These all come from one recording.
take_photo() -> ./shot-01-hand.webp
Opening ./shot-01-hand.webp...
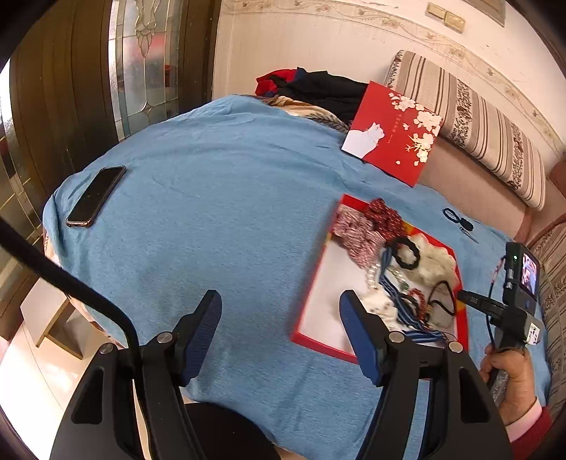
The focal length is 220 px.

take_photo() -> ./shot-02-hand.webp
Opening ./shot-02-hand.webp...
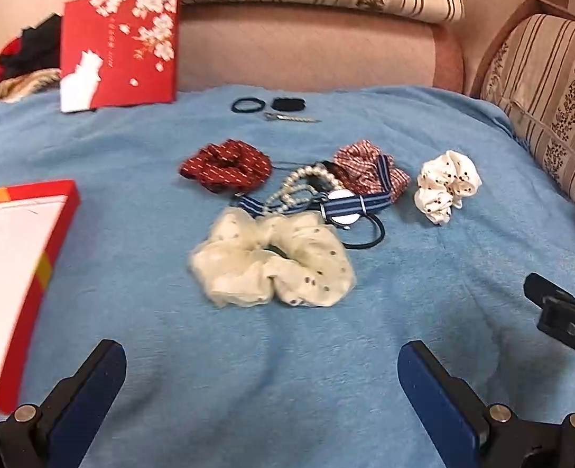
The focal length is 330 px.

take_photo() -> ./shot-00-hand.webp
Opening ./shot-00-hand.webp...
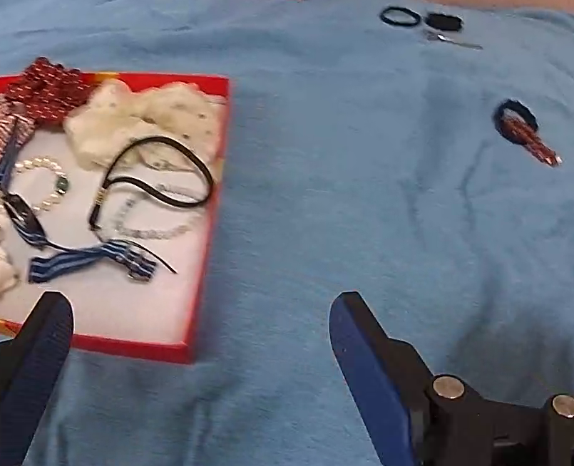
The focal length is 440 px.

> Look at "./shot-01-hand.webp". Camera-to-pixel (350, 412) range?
roughly 6.7 in
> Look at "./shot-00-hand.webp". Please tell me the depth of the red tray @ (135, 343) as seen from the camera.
roughly 9.3 in
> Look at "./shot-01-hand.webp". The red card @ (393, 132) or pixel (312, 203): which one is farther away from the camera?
the red card @ (393, 132)
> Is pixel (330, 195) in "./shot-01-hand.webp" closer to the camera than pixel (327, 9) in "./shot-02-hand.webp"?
yes
